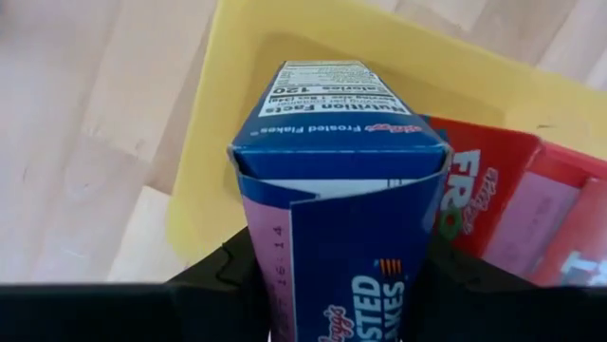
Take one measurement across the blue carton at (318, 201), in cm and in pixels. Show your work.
Real size ≈ 3.9 cm
Edges: (243, 201), (437, 201)
Size in the image = 437 − 243 = 194 px
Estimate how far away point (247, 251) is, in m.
0.072
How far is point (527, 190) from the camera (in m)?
0.076
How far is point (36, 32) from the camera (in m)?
0.175
